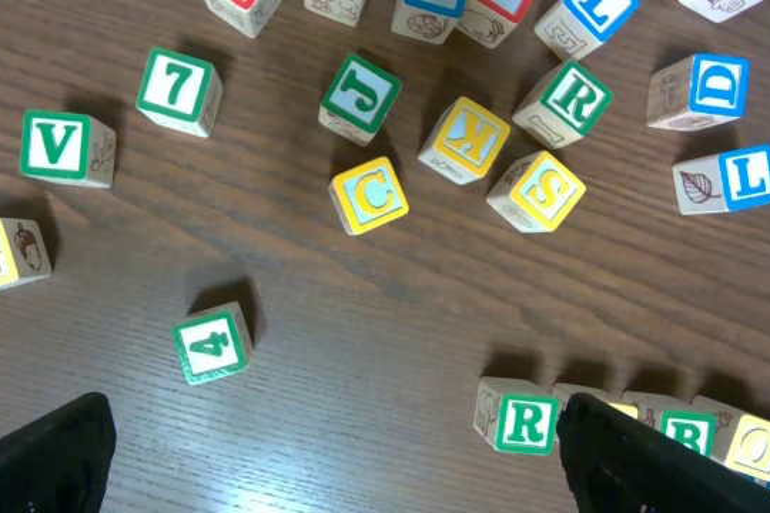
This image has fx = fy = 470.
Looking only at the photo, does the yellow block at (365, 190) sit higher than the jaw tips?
yes
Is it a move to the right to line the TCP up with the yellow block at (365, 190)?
yes
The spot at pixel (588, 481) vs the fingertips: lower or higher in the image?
lower
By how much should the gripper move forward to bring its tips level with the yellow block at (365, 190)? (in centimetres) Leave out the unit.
14.4
